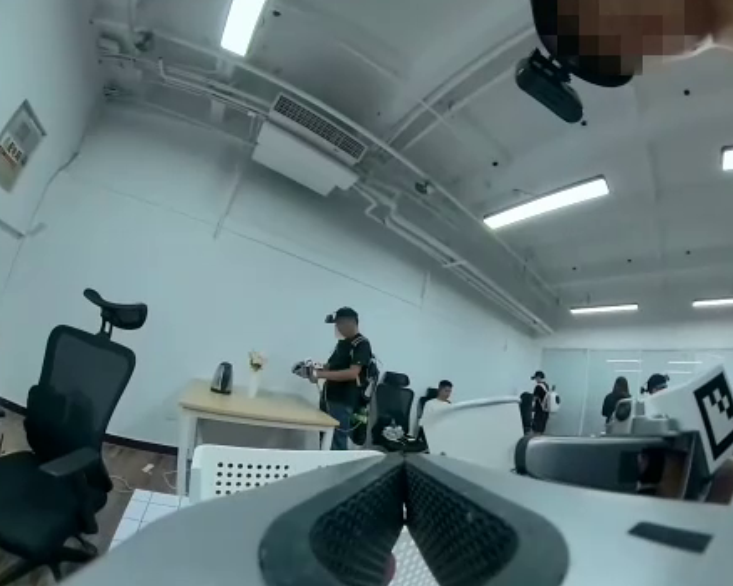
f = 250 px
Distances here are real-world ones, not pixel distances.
**Question:** How far from the spot at (451,198) is the spot at (486,144)?
**Answer:** ~80 cm

**Question:** From where this photo was taken, how far away is the spot at (415,312)?
**Answer:** ~343 cm

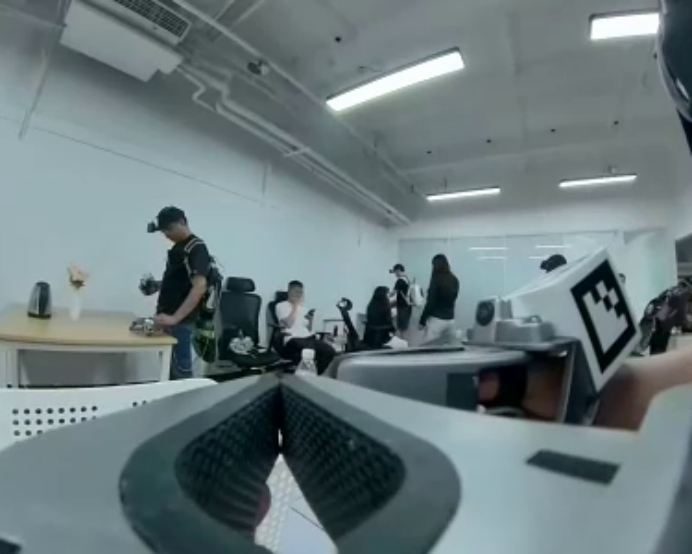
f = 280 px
**Question:** How far from the spot at (231,283) is the spot at (146,289)?
**Answer:** ~122 cm

**Question:** From where this photo was taken, how far away is the spot at (120,255)?
**Answer:** ~189 cm

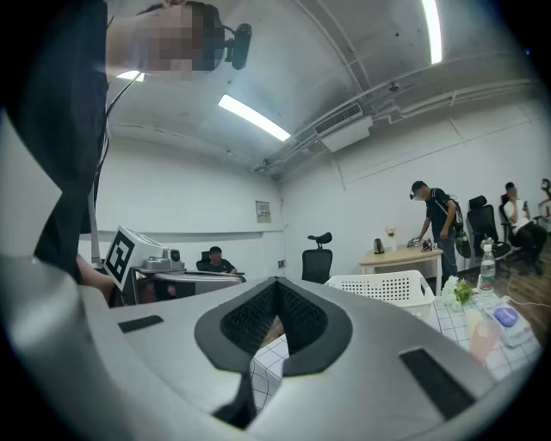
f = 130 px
**Question:** How far from the spot at (380,167) is the spot at (294,186)?
**Answer:** ~215 cm

**Question:** From where this photo was taken, how far away is the spot at (294,186)?
**Answer:** ~357 cm

